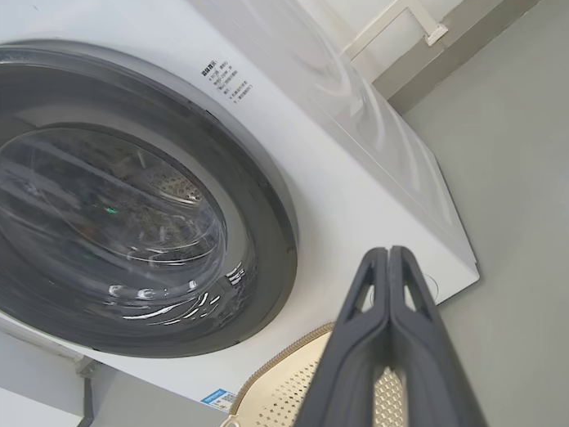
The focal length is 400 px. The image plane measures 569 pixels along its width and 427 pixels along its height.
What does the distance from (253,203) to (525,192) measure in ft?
1.509

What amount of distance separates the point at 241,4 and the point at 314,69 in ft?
0.396

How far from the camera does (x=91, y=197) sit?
595 millimetres

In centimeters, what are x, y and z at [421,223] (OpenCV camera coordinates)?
(18.1, 1.5, 51.6)

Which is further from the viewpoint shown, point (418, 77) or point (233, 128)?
point (418, 77)

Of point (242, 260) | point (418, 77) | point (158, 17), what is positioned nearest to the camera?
point (158, 17)

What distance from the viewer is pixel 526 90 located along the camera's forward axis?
0.788m

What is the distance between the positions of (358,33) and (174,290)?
2.894 ft

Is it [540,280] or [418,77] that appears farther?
[418,77]

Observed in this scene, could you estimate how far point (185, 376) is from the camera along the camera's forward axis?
76.7 cm

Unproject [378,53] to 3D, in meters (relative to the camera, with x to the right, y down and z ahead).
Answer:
(0.287, -0.493, 1.193)

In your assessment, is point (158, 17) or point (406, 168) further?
point (406, 168)

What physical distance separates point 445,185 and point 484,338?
31.3 centimetres

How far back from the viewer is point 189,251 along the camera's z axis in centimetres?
63.2

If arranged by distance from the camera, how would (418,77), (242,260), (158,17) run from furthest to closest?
(418,77) → (242,260) → (158,17)

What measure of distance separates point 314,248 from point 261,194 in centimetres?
13.4

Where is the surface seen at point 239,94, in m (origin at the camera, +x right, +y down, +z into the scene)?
(-0.045, -0.125, 0.438)

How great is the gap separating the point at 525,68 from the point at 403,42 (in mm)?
426

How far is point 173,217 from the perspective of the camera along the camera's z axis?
594 millimetres

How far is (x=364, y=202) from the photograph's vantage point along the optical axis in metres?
0.503

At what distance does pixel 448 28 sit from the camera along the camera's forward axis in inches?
43.98

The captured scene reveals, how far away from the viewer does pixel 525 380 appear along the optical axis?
1.467 ft

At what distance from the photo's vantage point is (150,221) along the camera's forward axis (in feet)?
1.998
